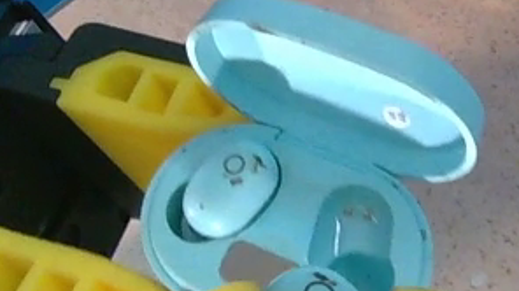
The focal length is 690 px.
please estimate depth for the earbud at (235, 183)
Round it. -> 13 centimetres
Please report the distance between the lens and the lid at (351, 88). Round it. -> 13 centimetres
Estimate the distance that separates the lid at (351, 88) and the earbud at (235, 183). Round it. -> 3 centimetres
